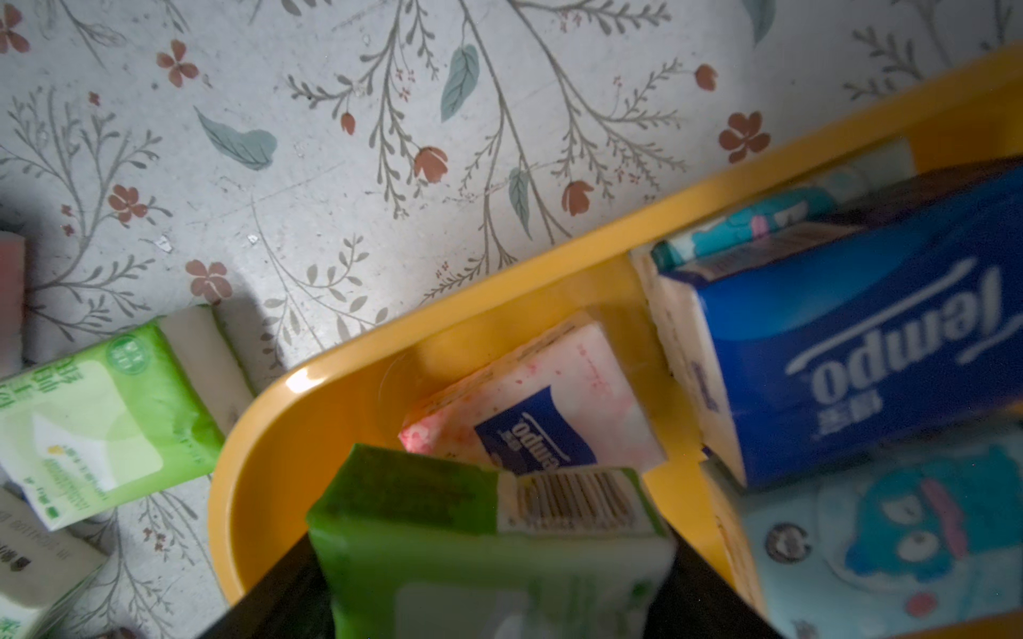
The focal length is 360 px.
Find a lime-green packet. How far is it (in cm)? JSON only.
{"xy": [115, 418], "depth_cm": 12.0}
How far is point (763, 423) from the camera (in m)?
0.083
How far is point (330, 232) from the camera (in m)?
0.136
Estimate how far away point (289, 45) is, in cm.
12.3
